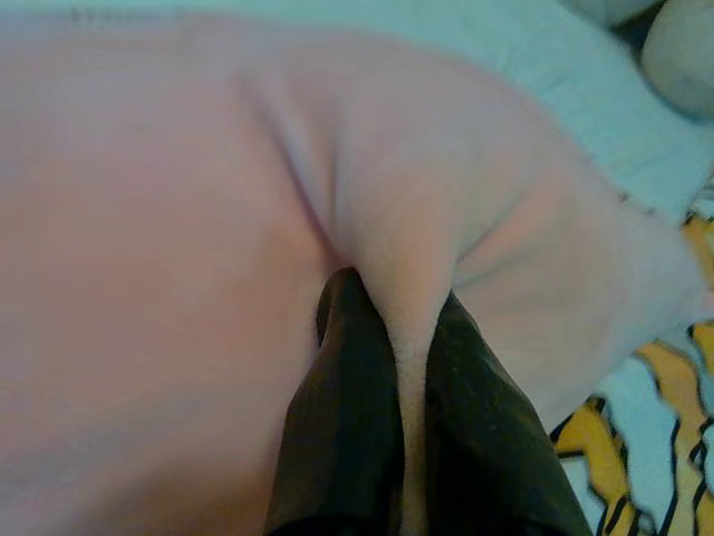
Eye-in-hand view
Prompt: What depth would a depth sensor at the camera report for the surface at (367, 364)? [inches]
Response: 2.5 in

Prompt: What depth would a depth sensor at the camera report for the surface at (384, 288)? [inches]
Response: 2.9 in

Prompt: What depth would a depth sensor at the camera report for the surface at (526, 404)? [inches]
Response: 2.4 in

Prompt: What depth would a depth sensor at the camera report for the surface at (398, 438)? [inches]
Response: 2.3 in

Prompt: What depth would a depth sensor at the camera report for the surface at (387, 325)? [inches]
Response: 2.8 in

